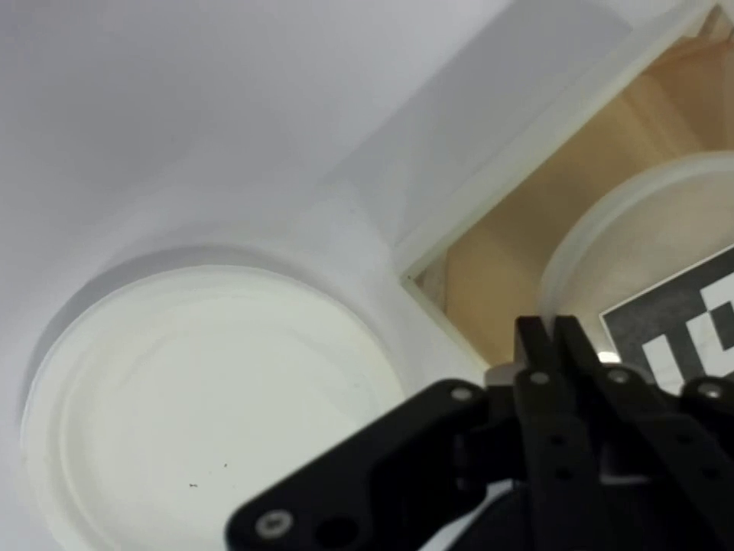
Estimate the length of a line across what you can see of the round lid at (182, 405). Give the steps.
Actual size: about 14.0 cm
Endpoints: (46, 519), (319, 292)
Size in the image = sqrt((319 - 46)^2 + (519 - 292)^2) = 355 px
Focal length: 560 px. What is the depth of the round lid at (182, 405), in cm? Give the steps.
Distance = focal length * actual size / size in the image = 560 * 14.0 / 355 = 22.1 cm
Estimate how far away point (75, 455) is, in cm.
22.3
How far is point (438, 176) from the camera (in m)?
0.23
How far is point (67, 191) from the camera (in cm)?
21.3
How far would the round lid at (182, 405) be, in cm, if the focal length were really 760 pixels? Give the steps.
Distance = focal length * actual size / size in the image = 760 * 14.0 / 355 = 30.0 cm
